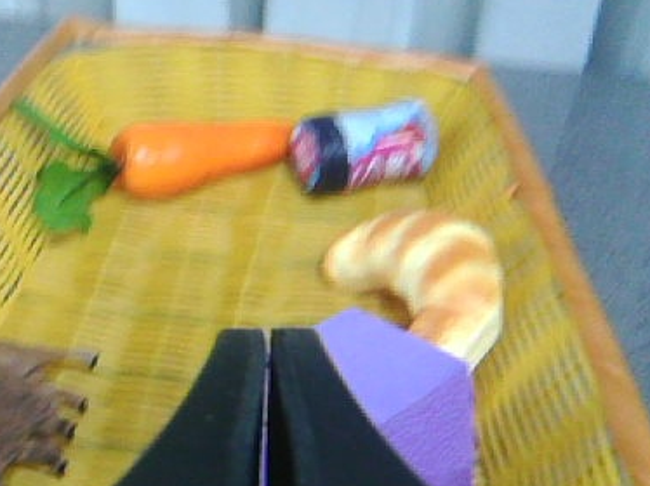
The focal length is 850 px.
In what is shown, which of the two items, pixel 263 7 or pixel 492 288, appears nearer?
pixel 492 288

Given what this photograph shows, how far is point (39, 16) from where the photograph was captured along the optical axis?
70.3 cm

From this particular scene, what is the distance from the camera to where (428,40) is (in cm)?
74.3

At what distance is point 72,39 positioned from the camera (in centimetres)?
53.3

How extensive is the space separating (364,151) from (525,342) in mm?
171

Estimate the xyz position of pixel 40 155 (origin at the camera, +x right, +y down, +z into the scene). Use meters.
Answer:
(-0.155, -0.048, 0.458)

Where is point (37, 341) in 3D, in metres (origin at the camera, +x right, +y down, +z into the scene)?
(-0.129, 0.044, 0.382)

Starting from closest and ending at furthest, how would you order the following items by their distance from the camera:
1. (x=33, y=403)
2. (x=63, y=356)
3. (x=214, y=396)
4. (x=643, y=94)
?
(x=214, y=396)
(x=33, y=403)
(x=63, y=356)
(x=643, y=94)

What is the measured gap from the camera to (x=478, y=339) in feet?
1.23

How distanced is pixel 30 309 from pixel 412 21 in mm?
446

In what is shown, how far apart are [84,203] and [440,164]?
0.22m

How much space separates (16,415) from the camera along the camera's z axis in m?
0.31

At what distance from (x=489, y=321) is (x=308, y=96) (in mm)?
242

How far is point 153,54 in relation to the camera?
54.5 cm

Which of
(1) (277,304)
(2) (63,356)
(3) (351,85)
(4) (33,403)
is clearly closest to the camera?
(4) (33,403)

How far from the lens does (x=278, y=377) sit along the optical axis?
0.325ft

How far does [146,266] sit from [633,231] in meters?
0.30

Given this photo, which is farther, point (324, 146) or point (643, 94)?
point (643, 94)

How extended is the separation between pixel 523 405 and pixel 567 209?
230mm

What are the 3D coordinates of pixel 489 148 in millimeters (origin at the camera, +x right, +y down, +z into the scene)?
(94, -55, 498)

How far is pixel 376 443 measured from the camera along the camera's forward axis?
82 millimetres

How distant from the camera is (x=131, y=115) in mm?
546

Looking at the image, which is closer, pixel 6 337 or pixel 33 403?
pixel 33 403
